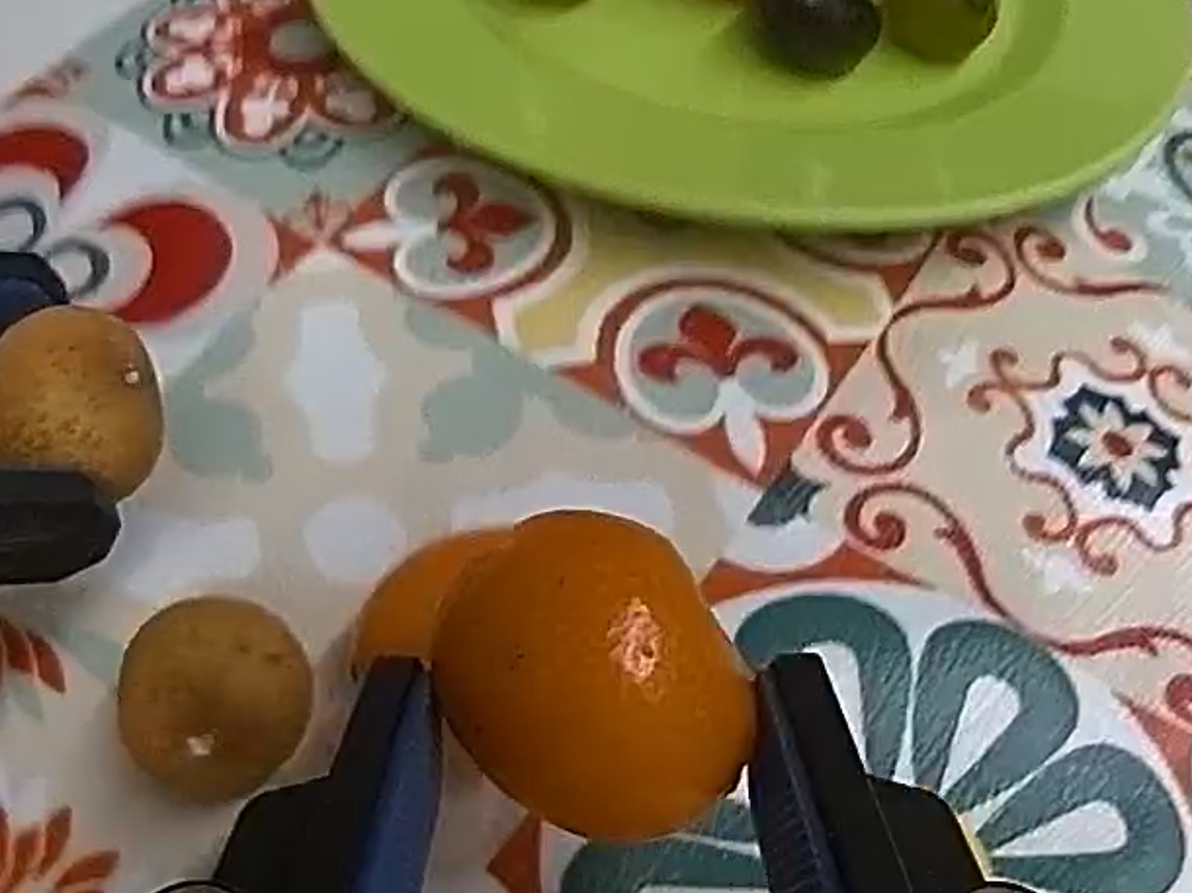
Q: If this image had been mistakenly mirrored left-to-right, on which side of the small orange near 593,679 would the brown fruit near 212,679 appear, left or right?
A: Right.
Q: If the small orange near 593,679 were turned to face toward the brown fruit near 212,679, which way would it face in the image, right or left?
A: Left.
